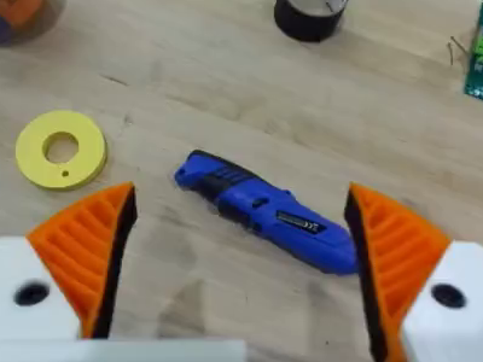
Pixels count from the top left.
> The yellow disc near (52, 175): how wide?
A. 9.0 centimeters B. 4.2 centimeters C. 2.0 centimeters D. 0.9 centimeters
A
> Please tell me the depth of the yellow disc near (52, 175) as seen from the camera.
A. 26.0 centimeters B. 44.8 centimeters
B
